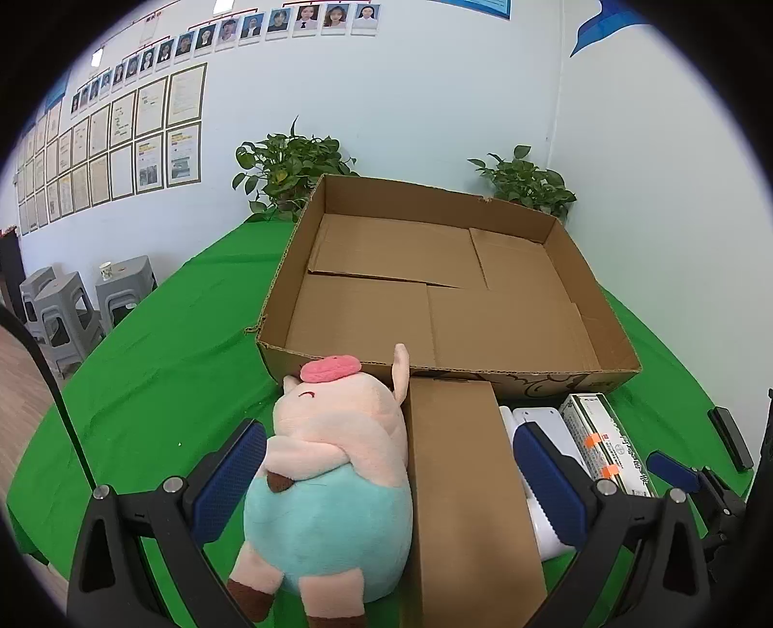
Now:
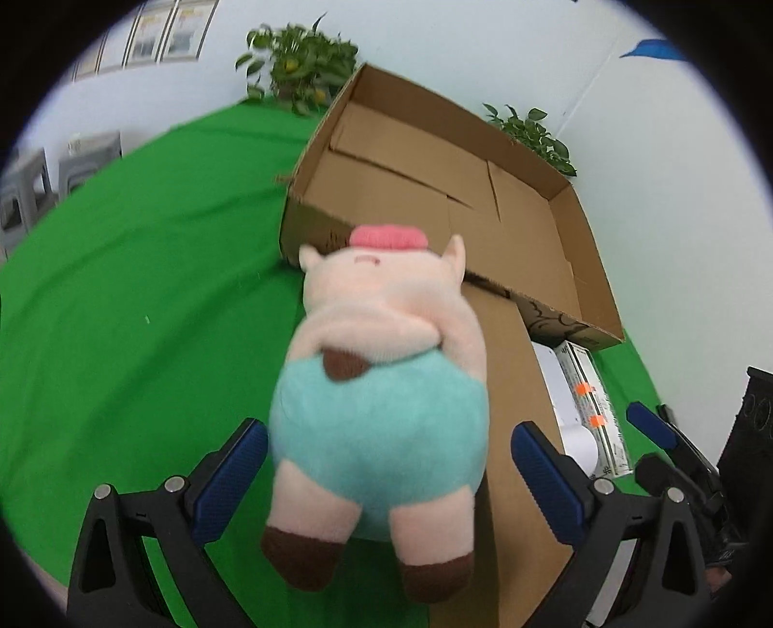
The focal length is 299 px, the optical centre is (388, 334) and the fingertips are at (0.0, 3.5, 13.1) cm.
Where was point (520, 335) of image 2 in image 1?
[490, 415]
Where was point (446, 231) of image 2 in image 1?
[424, 322]
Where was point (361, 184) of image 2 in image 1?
[342, 299]
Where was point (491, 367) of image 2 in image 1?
[434, 460]
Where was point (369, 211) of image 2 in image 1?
[348, 327]
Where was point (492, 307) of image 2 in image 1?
[455, 396]
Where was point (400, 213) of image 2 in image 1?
[378, 319]
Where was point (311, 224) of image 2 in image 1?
[285, 360]
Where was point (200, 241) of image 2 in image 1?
[215, 377]
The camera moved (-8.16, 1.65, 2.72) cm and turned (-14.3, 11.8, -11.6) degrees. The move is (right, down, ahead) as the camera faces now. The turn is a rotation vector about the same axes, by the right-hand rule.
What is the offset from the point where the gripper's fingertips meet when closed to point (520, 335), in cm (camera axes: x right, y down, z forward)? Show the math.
In image 1: (490, 415)
Lens distortion: small
Corrected for the turn = (490, 415) rotated by (14.3, -11.8, 11.6) degrees = (413, 348)
Disparity in x = 413 - 520 = -107 px
Pixels from centre = 413 - 388 = 25 px
Depth = (focal length * move right - pixels from centre * move ahead) / disparity = (299 * (-8.16) - 25 * 2.72) / (-107) = (-2439.84 - 68) / (-107) = -2507.84 / (-107) = 23.4 cm
Right of the camera: about 11.2 cm
Down from the camera: about 0.1 cm
From the fingertips = (right, down, depth) - fingertips = (11.2, 0.1, 23.4) - (0.0, 3.5, 13.1) = (11.2, -3.4, 10.3) cm
Between the fingers? no
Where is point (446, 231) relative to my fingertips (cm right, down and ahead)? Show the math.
In image 1: (424, 322)
Lens distortion: small
Corrected for the turn = (424, 322) rotated by (14.3, -11.8, 11.6) degrees = (372, 247)
Disparity in x = 372 - 446 = -74 px
Pixels from centre = 372 - 388 = -16 px
Depth = (focal length * move right - pixels from centre * move ahead) / disparity = (299 * (-8.16) - (-16) * 2.72) / (-74) = (-2439.84 - (-43.52)) / (-74) = -2396.32 / (-74) = 32.4 cm
Right of the camera: about 6.7 cm
Down from the camera: about -11.9 cm
From the fingertips = (right, down, depth) - fingertips = (6.7, -11.9, 32.4) - (0.0, 3.5, 13.1) = (6.7, -15.4, 19.3) cm
Between the fingers? no
